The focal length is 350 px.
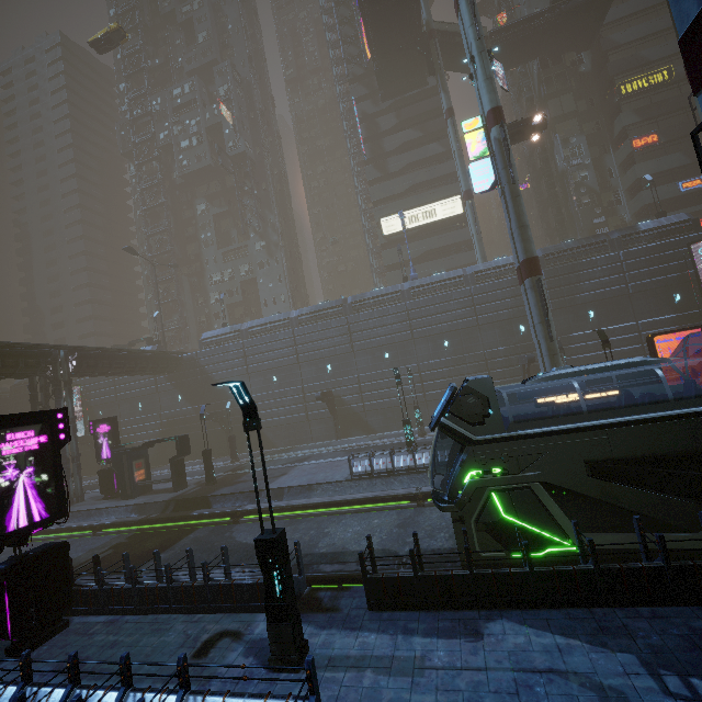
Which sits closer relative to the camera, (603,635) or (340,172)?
(603,635)

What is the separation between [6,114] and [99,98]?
17.8m

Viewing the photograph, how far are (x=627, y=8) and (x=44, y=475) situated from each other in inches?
2494

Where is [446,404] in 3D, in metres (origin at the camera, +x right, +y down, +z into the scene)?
(2.52, 1.39, 9.20)

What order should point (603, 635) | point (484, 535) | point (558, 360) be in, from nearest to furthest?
point (603, 635)
point (484, 535)
point (558, 360)

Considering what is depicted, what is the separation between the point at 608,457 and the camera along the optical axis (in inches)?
322

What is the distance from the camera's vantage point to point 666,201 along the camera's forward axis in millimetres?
37000

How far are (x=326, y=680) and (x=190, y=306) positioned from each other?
57.6 meters

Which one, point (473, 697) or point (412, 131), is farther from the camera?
point (412, 131)

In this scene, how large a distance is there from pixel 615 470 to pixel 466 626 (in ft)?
16.0

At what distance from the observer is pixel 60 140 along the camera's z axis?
6619cm

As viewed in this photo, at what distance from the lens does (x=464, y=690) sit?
568cm

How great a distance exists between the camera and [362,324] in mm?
34750

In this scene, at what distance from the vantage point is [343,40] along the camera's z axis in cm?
4934

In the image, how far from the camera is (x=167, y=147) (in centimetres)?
5688

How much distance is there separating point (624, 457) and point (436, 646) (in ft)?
19.1

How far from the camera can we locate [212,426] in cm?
3872

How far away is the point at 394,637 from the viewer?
7.10 meters

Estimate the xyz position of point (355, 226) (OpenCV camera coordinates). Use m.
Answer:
(1.09, -27.40, 77.25)

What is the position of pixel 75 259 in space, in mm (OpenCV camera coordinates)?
(-50300, -16700, 64000)

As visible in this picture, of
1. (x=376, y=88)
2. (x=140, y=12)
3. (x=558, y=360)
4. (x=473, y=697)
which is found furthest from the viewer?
(x=140, y=12)

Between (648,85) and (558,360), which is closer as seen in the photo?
(558,360)

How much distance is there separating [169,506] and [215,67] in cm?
6312
